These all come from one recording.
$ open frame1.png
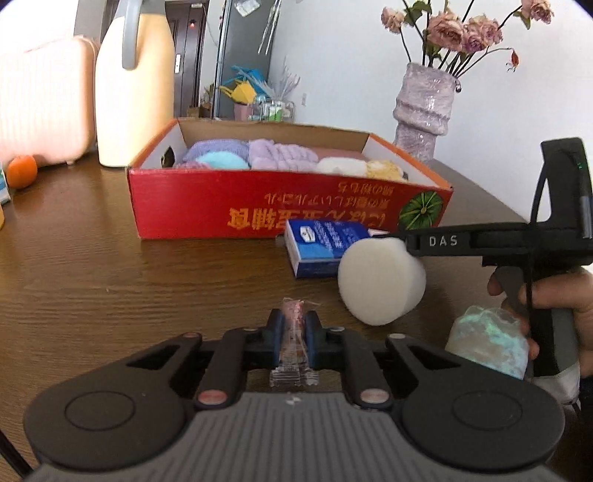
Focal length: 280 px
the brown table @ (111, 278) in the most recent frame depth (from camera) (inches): 7.4
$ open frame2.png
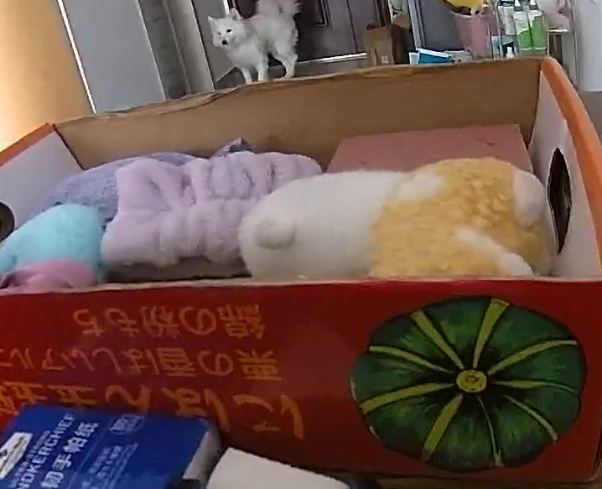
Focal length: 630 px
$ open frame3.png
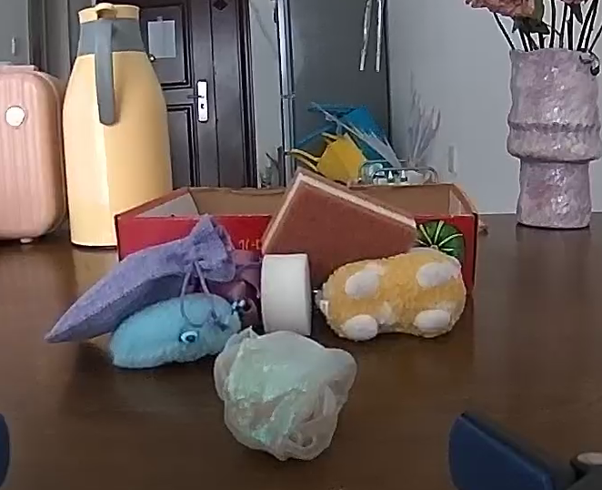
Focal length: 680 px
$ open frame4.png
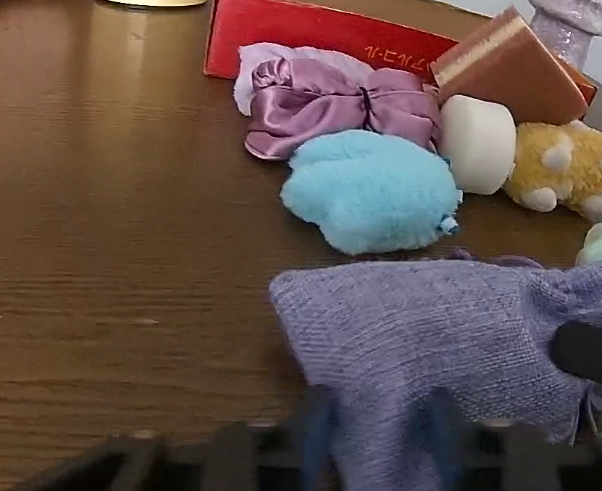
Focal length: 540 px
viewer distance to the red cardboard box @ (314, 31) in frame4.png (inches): 15.2
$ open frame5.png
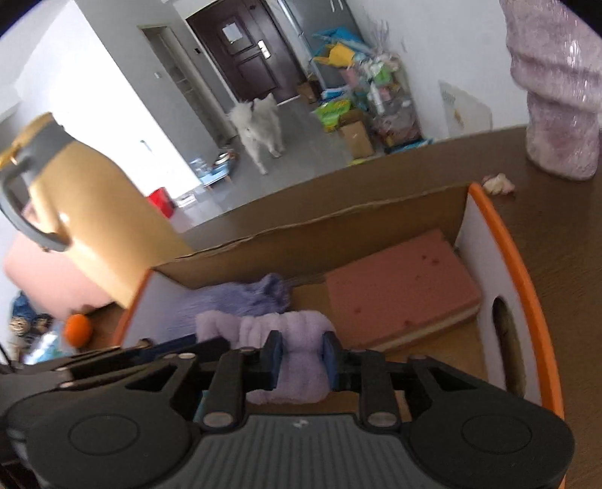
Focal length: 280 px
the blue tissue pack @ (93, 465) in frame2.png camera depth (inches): 6.5
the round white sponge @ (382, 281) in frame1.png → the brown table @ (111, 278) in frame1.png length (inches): 8.1
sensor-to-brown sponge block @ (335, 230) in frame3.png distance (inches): 19.5
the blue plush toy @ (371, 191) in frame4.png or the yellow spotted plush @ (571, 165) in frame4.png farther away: yellow spotted plush
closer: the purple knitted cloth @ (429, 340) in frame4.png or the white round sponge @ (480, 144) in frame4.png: purple knitted cloth
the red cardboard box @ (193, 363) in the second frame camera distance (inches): 6.6
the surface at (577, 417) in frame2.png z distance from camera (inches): 5.6
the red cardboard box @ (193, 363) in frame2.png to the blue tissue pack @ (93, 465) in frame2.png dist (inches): 1.7
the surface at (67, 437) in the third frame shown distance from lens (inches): 13.2
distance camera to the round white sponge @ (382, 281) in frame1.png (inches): 6.8
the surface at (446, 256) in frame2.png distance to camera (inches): 7.2
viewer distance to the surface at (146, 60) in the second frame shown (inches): 134.3
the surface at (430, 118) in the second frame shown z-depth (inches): 13.2
